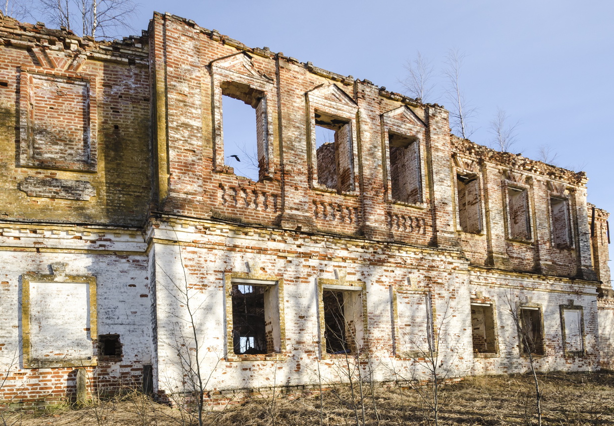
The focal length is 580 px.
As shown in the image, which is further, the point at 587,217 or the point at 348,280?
the point at 587,217

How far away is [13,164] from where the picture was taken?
34.7 ft

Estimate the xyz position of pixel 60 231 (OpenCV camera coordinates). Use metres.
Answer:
(-4.43, 0.34, 10.45)

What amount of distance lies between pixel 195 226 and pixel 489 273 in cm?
925

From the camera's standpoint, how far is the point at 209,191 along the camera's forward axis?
36.8 ft

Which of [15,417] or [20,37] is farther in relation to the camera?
[20,37]

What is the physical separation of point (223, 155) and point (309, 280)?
3.10m

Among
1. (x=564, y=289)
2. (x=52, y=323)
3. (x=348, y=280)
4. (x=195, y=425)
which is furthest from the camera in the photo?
(x=564, y=289)

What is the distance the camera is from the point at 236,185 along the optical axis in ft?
38.0

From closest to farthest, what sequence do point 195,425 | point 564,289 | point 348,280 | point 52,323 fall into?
point 195,425 < point 52,323 < point 348,280 < point 564,289

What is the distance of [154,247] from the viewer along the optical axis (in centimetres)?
1022

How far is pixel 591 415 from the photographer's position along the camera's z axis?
951 cm

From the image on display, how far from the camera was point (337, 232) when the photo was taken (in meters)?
12.9

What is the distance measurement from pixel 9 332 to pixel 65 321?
0.89 meters

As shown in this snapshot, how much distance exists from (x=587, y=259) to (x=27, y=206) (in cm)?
1689

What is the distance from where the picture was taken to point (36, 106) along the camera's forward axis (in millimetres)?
11006

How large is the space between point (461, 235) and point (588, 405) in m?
6.10

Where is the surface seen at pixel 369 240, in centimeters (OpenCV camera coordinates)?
(139, 62, 1299)

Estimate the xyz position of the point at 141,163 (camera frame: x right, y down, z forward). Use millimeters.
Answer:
(-3267, -979, 11463)

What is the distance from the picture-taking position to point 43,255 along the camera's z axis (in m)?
10.3

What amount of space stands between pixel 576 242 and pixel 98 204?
15.2 metres

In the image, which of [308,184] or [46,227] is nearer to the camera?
[46,227]

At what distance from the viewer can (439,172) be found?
49.6 ft
